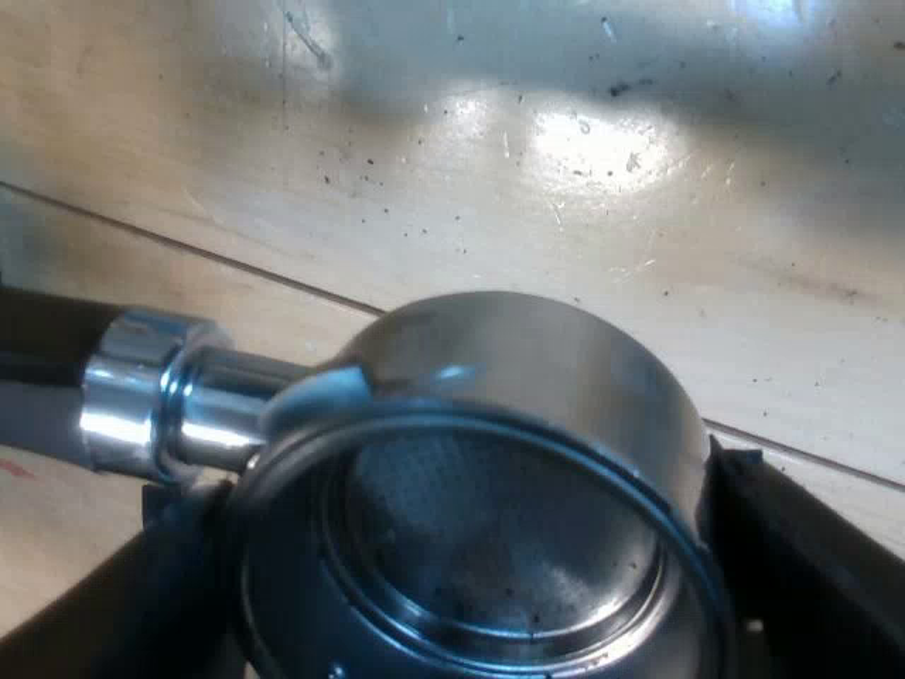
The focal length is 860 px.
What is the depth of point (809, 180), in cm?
20.2
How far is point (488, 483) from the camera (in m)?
0.117
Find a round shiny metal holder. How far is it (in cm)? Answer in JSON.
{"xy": [485, 509], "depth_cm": 11.9}
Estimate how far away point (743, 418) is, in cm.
23.5
